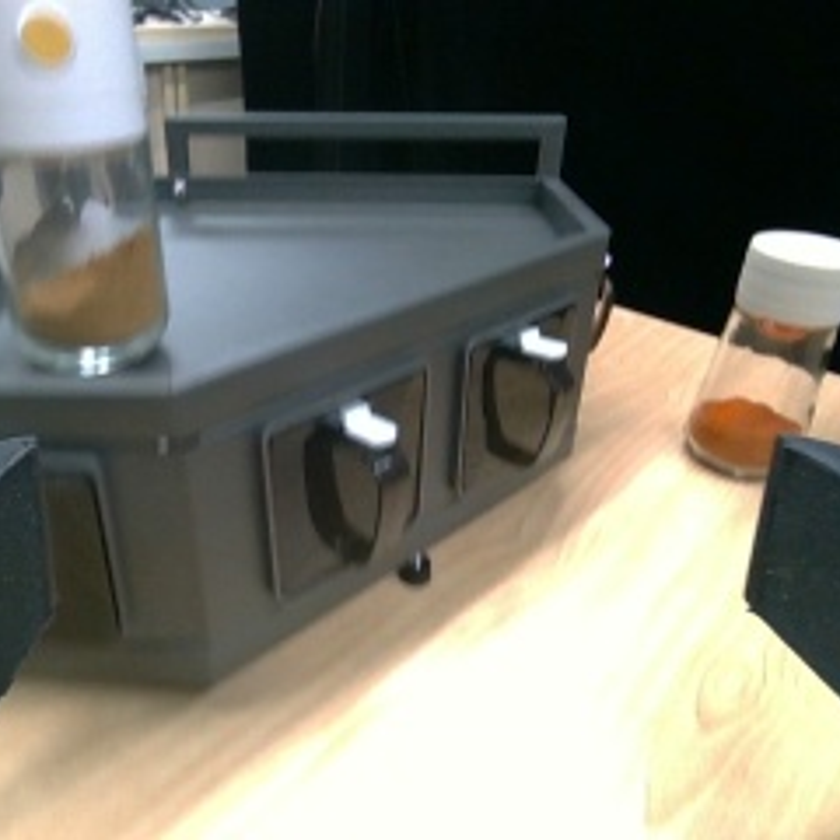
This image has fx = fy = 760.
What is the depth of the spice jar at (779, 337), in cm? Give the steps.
Real size ≈ 12.9 cm
Opposite edges: (731, 474), (815, 237)
Size in the image = √((815 − 731)² + (474 − 237)²) = 251 px
Distance from the camera = focal length × real size / size in the image = 760 × 12.9 / 251 = 39.1 cm
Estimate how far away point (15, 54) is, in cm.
22.3
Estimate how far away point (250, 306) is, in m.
0.333
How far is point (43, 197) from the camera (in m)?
0.247
